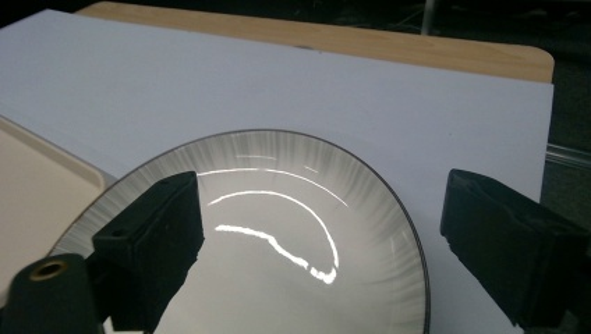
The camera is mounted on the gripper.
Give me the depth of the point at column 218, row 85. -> around 11.8 inches
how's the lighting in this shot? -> Dim, with bright glare on the glossy surface.
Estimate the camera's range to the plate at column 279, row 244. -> around 6.9 inches
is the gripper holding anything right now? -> No, the jaws are open with nothing gripped between them.
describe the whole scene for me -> A shiny, light-colored round plate with a dark rim sits on a white sheet or board over a light wood surface. Part of a beige tray-like object shows at the left edge, and two dark gripper jaws come in from the sides. The background past the table is dark.
